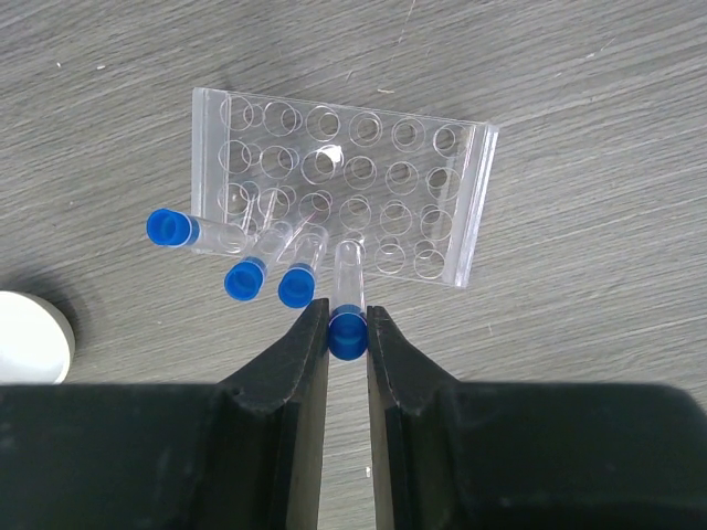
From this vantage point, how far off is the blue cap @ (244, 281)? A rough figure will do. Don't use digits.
six inches
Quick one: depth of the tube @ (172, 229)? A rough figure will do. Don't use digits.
six inches
